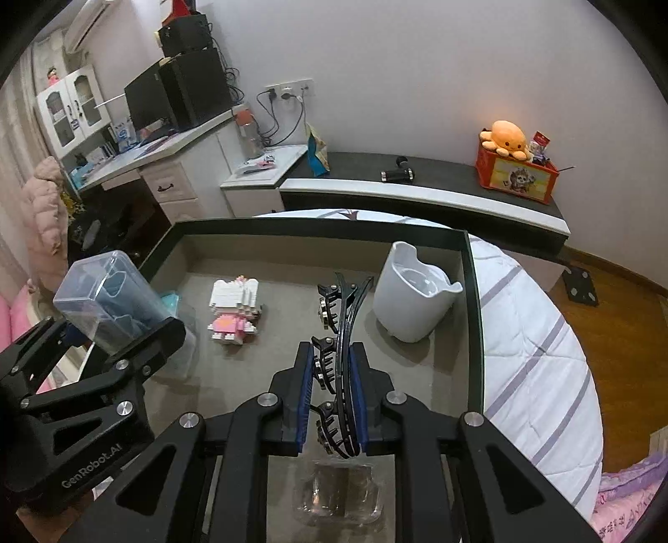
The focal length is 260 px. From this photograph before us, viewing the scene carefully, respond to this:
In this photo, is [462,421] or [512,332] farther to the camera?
[512,332]

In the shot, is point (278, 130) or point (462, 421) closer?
point (462, 421)

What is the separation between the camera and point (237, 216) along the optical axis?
1168 mm

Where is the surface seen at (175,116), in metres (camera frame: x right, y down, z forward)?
(-0.686, -0.756, 0.805)

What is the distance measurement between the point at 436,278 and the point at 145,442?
7.24 inches

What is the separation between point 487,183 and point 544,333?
89.0cm

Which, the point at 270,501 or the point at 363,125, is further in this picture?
the point at 363,125

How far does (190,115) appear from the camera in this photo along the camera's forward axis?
81.1cm

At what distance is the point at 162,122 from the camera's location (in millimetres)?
1119

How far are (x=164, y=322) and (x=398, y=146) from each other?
1.19m

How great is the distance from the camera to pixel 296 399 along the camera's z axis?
78 mm

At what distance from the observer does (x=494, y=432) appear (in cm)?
5.4

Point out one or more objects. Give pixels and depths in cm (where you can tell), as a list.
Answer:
- black hair clip (340, 334): 12.1 cm
- white cup (411, 293): 15.0 cm
- small clear packet (338, 493)
- glass table (267, 251)
- low dark shelf (439, 180): 87.3 cm

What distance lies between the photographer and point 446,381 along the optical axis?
15.4 cm

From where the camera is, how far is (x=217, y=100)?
89.1 cm

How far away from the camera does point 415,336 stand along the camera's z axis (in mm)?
168

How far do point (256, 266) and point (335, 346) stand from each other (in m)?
0.15

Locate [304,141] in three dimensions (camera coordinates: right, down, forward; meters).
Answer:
(-0.122, -0.720, 1.135)
